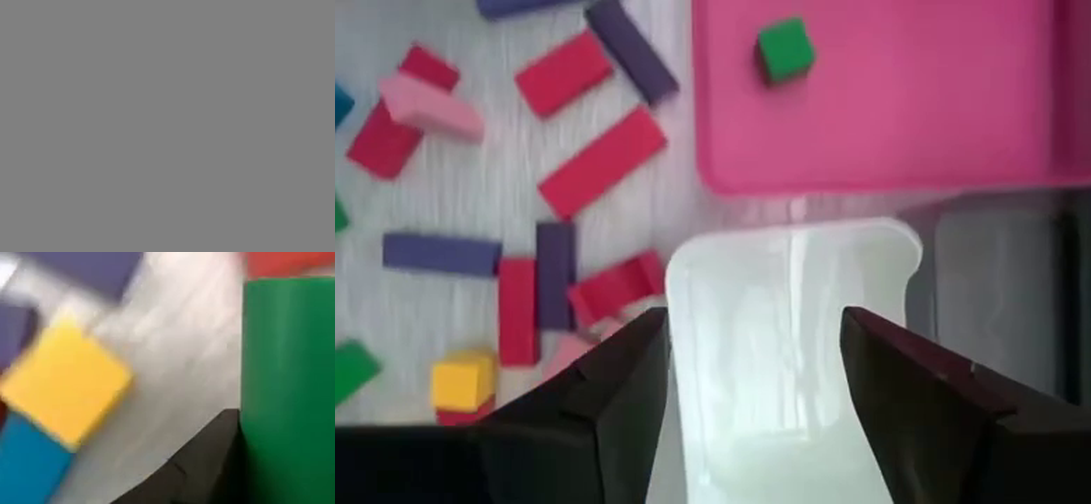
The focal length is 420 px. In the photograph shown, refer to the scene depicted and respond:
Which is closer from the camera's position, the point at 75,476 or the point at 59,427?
the point at 59,427

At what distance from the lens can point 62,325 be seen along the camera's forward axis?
138 millimetres

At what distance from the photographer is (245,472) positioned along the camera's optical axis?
0.088m

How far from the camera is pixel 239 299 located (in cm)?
17.6

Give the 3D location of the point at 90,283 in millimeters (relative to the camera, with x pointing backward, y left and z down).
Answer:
(-155, 26, -33)

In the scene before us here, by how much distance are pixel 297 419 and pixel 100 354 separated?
0.258 feet

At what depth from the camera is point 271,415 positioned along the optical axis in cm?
7.9

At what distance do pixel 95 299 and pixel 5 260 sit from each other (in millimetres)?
34

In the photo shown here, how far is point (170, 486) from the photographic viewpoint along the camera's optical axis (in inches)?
2.73

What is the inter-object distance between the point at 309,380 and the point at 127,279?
0.326 ft

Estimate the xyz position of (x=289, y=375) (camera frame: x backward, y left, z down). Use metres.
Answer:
(-0.076, -0.023, 0.000)

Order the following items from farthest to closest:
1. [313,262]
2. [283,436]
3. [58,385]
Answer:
[313,262] > [58,385] > [283,436]

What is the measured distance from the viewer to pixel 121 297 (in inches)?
6.41

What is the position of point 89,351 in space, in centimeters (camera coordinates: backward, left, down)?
(-13.9, 2.4, -0.8)

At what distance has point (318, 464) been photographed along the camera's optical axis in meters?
0.076

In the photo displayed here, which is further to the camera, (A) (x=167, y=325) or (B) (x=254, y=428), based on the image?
(A) (x=167, y=325)

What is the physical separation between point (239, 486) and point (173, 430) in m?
0.083

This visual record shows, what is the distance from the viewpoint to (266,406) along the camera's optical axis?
0.080 metres

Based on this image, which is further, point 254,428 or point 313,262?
point 313,262

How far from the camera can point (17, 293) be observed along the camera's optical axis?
0.165 metres

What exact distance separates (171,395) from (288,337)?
101 mm

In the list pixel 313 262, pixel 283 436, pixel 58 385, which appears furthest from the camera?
pixel 313 262
